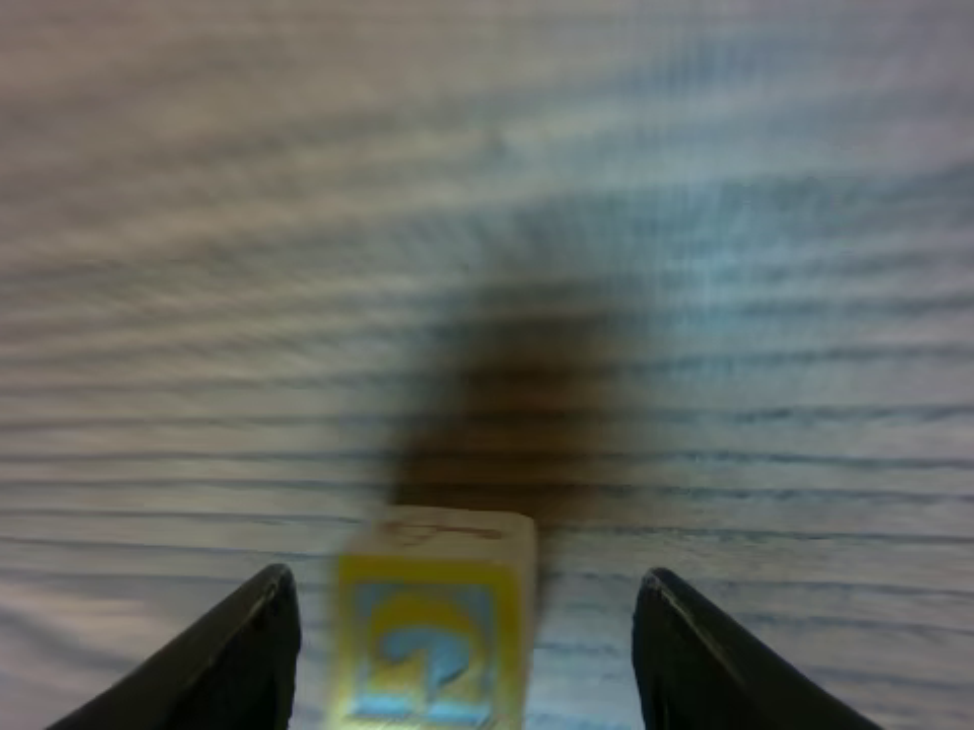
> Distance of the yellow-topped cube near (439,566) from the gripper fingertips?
0.006 meters
